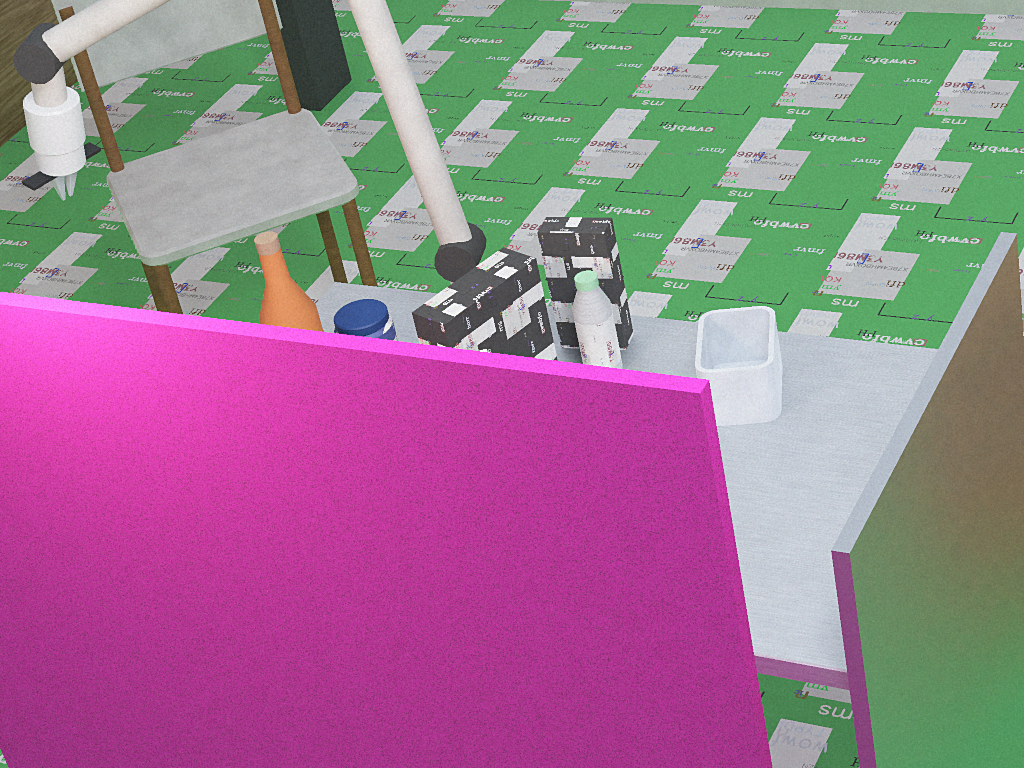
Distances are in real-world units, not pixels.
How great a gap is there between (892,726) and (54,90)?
1364 mm

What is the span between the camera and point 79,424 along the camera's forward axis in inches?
88.09

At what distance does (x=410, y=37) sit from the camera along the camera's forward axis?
228.09 inches

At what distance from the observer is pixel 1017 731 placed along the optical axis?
116.59 inches

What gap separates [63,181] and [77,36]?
0.808ft

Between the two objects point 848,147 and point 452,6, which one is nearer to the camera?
point 848,147

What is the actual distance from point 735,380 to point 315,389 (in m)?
0.81

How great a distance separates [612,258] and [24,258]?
2.65 m

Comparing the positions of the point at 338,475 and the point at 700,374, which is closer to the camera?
the point at 338,475

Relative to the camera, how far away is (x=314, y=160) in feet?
14.14

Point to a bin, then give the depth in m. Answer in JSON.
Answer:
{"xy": [741, 348], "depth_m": 2.846}

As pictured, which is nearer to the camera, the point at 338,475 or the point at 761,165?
the point at 338,475

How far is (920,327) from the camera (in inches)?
168.02

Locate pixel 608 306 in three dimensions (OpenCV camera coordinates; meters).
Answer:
(0.125, -0.100, 2.840)

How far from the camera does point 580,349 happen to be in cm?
288.4

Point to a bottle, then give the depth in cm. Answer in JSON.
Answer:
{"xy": [595, 323], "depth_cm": 283.8}

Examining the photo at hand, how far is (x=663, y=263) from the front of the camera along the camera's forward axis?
4635mm

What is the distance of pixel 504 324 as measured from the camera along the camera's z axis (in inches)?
109.52

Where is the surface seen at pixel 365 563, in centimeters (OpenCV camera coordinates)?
(-14.5, 17.7, 216.4)
